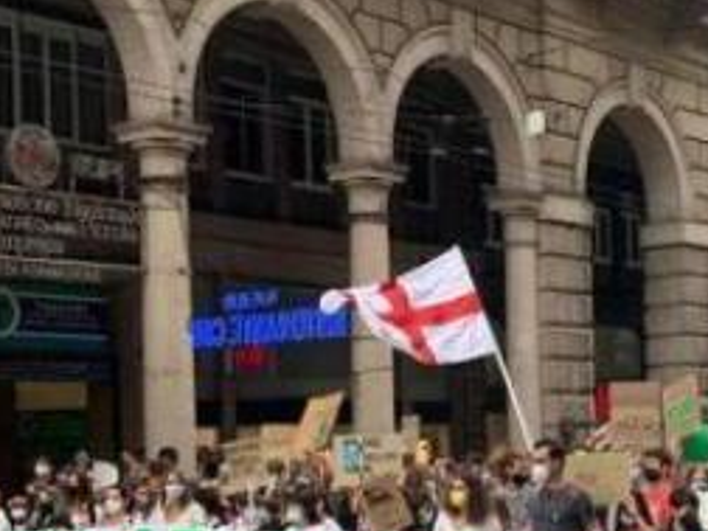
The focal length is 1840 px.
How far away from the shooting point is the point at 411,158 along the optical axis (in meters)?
33.1

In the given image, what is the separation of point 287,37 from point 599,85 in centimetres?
492

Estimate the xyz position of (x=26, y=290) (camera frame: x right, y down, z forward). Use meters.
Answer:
(-4.50, 0.35, 25.68)

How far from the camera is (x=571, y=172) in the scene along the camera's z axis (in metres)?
27.9

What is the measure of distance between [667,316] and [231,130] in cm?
787

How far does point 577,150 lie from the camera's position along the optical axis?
28129mm

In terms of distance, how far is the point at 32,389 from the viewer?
25937 mm

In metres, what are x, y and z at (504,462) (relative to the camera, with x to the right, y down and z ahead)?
(1.35, 1.76, 16.44)

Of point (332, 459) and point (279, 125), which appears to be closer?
point (332, 459)

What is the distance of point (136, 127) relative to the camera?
69.0 ft

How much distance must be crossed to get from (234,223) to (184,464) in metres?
8.10

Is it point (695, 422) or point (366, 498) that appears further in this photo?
point (695, 422)

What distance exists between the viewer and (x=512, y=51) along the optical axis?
2713 centimetres

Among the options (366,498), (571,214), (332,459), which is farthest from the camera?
(571,214)

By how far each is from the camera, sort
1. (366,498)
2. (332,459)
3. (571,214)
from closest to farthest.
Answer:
(366,498), (332,459), (571,214)

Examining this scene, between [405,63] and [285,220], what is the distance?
5.58 meters

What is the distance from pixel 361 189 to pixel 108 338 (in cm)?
496

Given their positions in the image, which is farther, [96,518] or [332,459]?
[332,459]

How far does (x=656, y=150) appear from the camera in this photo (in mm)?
30460

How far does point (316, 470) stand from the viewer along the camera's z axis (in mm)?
16938

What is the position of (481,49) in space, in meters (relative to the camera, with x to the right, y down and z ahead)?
(1.84, -3.10, 26.51)

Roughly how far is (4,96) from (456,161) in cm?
1093

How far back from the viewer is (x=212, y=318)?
2483 centimetres
